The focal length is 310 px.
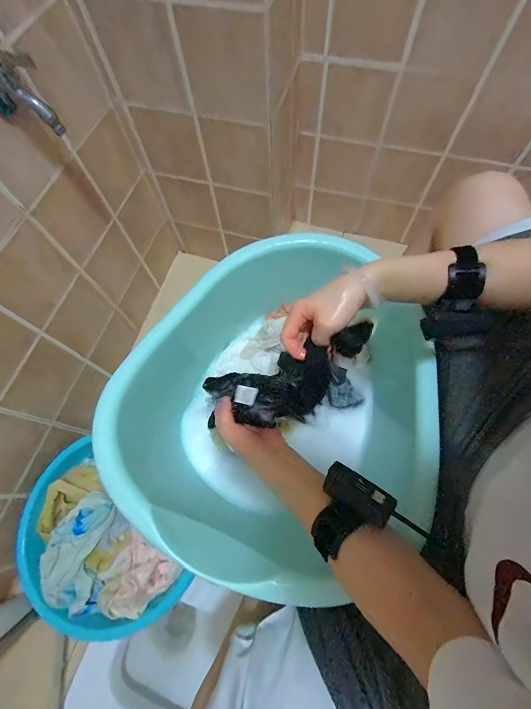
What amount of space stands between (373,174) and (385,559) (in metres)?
0.854

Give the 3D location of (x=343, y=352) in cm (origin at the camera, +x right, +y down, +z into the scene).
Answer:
(11.5, -0.3, 46.1)

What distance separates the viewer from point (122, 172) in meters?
0.712

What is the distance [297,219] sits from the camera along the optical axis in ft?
3.389

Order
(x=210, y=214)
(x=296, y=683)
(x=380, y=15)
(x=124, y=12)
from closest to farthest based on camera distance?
(x=296, y=683) < (x=124, y=12) < (x=380, y=15) < (x=210, y=214)

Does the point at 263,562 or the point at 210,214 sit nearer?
the point at 263,562

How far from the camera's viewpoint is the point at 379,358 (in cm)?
62.7

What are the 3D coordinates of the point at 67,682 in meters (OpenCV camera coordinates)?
(-0.422, 0.697, 0.670)

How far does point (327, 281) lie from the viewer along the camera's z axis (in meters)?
0.611

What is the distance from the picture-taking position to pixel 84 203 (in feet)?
2.019

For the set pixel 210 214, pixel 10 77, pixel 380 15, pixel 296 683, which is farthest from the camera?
pixel 210 214

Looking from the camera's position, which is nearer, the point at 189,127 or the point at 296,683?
the point at 296,683

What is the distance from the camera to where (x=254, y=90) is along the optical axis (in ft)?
1.728

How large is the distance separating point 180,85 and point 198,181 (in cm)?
19.1

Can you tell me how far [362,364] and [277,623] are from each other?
1.458ft

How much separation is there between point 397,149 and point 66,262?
766mm

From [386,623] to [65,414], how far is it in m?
0.713

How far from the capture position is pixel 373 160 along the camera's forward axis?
0.778 meters

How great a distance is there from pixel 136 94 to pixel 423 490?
819 millimetres

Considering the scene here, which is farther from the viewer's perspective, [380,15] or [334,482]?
[380,15]

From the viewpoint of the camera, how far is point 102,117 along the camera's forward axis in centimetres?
61.8

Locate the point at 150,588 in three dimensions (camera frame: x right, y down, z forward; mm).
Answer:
(-222, 451, 606)

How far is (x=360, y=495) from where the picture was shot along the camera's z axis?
32.4cm
